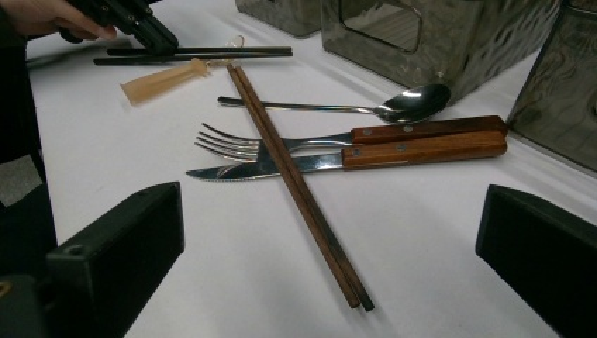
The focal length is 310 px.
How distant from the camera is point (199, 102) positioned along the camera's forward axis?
0.890 ft

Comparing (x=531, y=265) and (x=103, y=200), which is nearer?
(x=531, y=265)

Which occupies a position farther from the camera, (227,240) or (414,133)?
(414,133)

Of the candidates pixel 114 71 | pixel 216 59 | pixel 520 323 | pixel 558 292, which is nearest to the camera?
pixel 558 292

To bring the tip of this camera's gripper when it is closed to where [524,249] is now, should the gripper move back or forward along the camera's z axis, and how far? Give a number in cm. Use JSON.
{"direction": "back", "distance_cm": 3.5}

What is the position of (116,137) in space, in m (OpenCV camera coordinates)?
(-0.151, -0.028, 0.253)

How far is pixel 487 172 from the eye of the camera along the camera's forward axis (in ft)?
0.590

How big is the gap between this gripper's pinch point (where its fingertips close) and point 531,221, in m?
0.062

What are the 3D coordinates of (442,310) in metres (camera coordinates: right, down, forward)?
(0.063, 0.061, 0.133)

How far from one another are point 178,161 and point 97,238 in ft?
0.555

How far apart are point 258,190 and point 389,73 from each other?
147 mm

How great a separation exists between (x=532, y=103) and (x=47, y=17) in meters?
0.423

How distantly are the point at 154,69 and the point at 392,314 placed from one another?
32.5cm

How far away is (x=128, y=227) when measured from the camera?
0.065 m

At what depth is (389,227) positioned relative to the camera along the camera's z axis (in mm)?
163

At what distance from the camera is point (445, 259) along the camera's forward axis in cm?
14.8

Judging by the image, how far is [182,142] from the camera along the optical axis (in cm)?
23.5

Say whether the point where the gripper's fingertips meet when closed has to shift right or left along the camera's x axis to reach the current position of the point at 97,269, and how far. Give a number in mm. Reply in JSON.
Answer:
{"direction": "left", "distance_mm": 46}

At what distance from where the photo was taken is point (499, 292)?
135mm

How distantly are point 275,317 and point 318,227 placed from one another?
0.162 ft

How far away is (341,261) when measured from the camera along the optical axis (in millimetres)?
150

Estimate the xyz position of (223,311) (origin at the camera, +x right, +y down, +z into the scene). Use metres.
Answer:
(-0.035, 0.067, 0.144)

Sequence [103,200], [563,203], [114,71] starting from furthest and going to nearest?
[114,71]
[103,200]
[563,203]

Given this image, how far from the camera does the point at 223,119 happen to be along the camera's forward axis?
249 millimetres

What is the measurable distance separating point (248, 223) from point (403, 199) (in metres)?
0.090

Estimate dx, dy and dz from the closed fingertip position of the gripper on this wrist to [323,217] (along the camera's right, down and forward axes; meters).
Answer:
(0.005, 0.018, 0.057)

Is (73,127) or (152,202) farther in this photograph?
(73,127)
